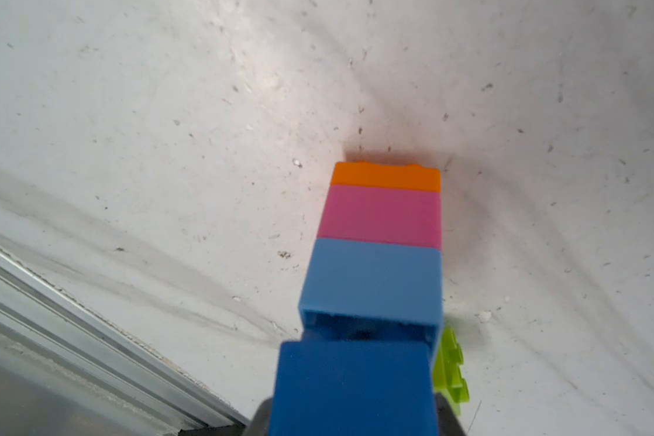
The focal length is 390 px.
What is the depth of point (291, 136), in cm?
11.3
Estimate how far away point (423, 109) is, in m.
0.104
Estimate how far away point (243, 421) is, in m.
0.301
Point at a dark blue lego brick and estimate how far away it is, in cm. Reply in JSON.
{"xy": [351, 427], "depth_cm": 7.2}
